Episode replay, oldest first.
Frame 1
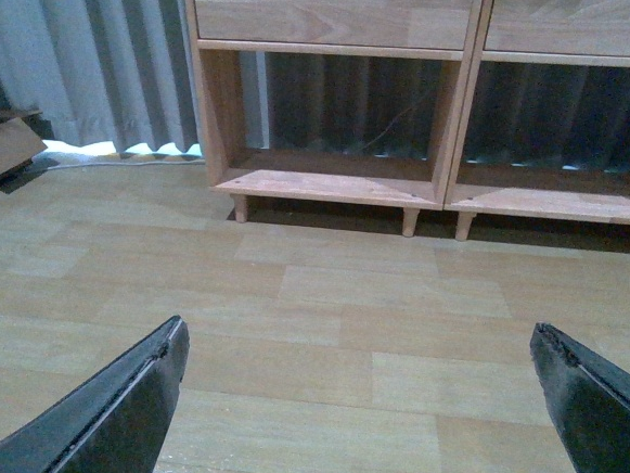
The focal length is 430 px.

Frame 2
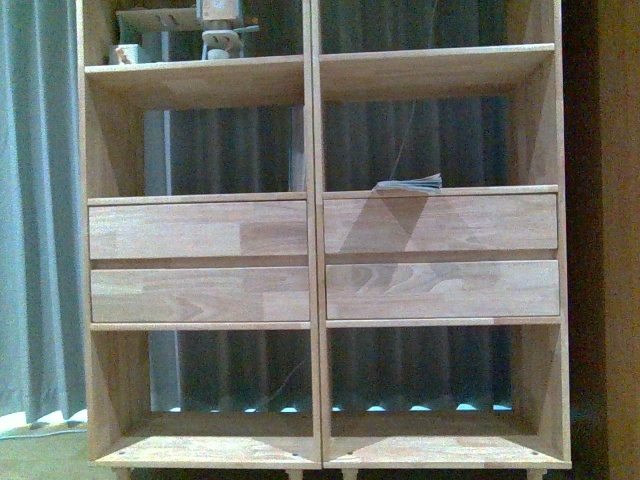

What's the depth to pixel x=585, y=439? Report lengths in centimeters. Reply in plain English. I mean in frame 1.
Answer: Close to 8.2 cm.
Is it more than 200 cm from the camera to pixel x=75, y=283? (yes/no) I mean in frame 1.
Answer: no
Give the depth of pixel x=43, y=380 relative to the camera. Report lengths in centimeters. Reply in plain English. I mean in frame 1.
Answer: Depth: 75.3 cm.
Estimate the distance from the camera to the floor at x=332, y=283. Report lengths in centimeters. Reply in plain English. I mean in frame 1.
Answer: Roughly 99.8 cm from the viewpoint.
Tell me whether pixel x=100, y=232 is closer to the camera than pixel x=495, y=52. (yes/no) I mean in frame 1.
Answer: no
